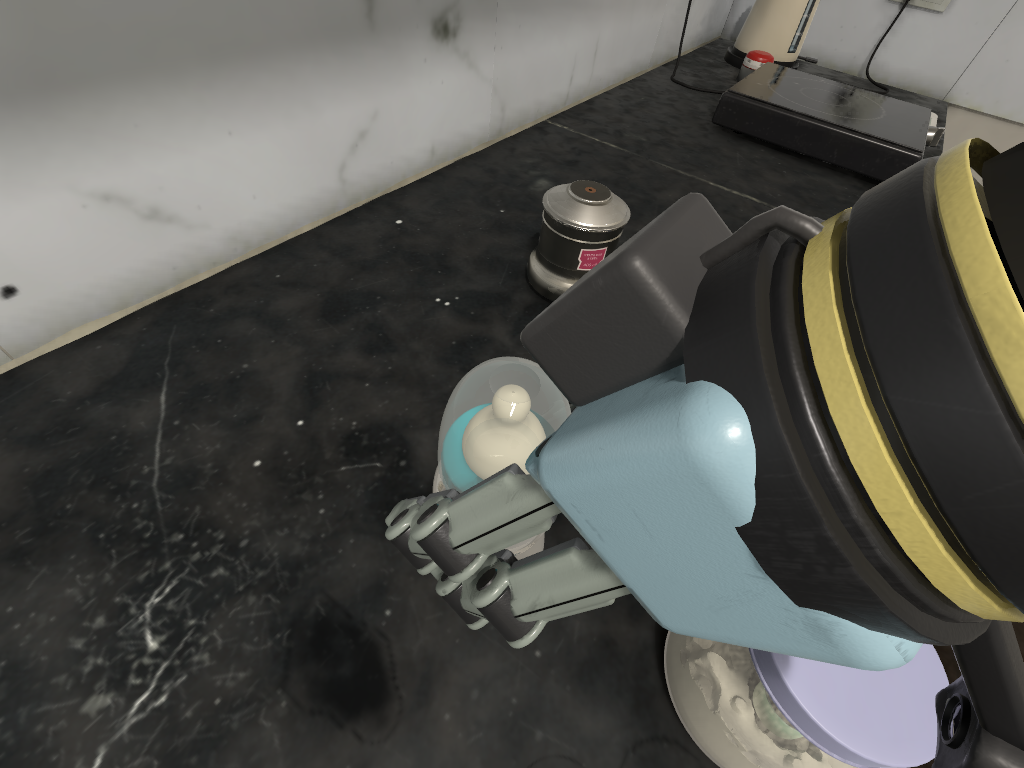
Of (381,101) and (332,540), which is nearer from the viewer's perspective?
(332,540)

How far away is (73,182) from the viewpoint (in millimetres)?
325

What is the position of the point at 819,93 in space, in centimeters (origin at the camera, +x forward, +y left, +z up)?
(84.7, -57.6, 54.5)

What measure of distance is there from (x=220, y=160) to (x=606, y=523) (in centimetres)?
47.3

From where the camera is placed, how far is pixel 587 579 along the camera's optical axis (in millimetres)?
109

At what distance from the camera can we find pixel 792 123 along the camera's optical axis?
773mm

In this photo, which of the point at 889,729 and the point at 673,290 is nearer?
the point at 673,290

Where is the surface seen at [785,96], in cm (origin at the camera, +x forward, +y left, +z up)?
(81.1, -49.1, 51.6)

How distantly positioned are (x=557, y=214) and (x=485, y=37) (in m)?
0.347

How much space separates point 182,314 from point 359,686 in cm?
34.9

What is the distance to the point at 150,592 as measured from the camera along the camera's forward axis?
10.35 inches

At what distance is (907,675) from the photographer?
7.23 inches

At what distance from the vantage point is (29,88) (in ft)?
0.937

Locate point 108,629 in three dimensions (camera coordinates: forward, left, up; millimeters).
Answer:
(249, 223, -135)

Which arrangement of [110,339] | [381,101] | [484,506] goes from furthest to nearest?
[381,101], [110,339], [484,506]

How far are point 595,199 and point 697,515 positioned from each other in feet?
1.277

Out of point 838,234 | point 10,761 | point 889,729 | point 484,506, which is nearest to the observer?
point 838,234

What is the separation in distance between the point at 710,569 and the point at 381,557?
0.850 ft

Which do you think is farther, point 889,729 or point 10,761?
point 10,761

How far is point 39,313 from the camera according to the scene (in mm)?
348

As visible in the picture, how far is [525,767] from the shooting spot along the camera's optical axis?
231 millimetres

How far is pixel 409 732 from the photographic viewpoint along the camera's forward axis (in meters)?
0.235

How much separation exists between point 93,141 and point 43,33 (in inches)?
2.46
